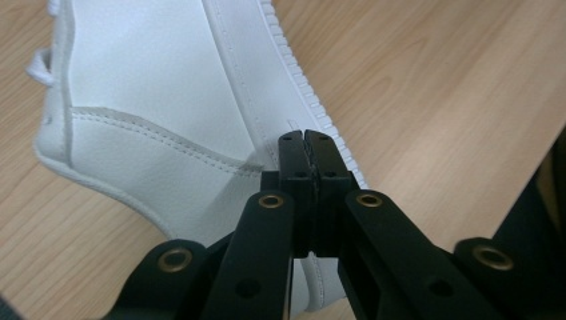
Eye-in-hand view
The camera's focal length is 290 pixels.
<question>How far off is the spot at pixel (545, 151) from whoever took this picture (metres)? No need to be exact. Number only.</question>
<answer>0.22</answer>
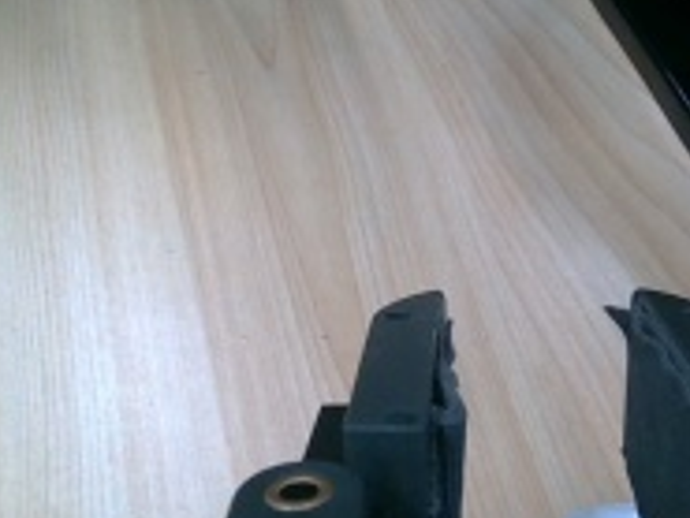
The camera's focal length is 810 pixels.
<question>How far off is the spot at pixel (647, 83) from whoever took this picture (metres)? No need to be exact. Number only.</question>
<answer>0.28</answer>
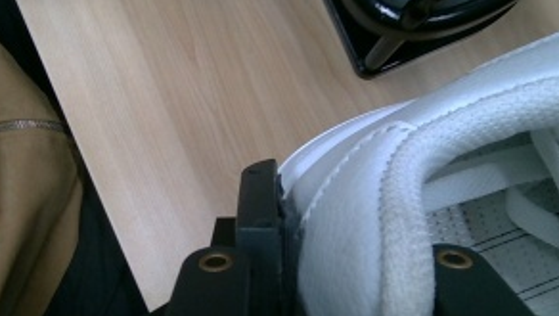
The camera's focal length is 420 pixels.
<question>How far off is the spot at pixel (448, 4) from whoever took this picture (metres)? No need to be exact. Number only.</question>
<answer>0.25</answer>
